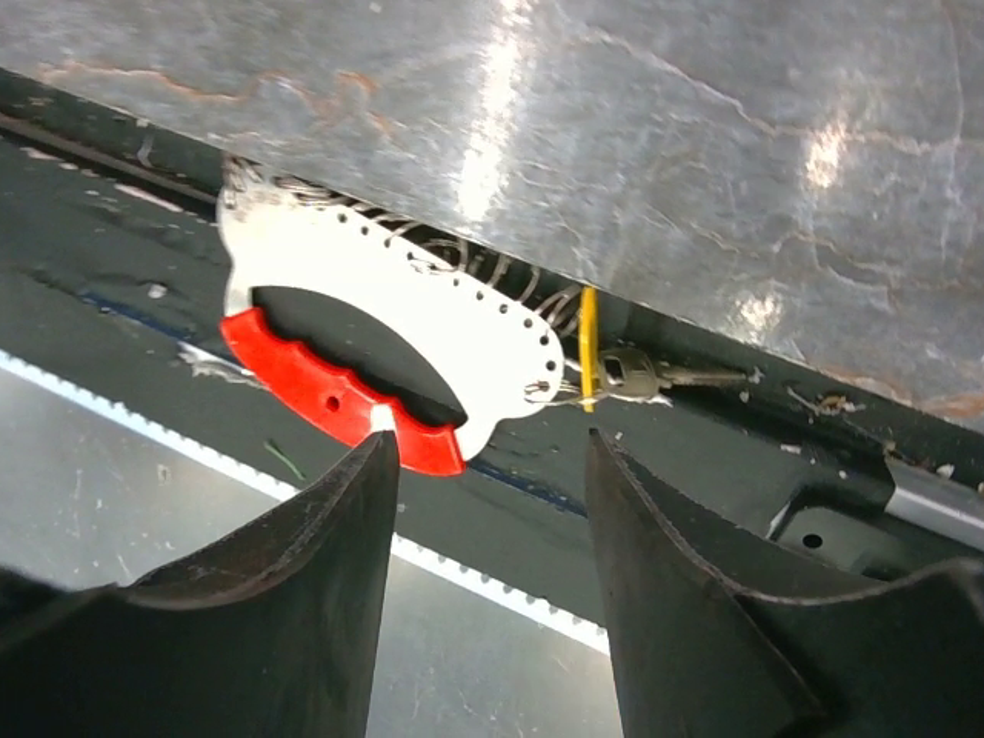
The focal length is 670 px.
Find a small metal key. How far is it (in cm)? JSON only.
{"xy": [632, 374], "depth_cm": 23.4}
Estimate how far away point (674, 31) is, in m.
0.19
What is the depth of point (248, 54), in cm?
23.1
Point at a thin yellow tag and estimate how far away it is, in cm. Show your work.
Location: (588, 348)
Endpoints: (586, 286), (589, 411)
Span in pixels = √((589 - 586)² + (411 - 286)²) = 125 px
True span ≈ 4.3 cm
Depth = focal length · true span / span in pixels = 670 · 4.3 / 125 = 23.0 cm
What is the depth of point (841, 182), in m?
0.19
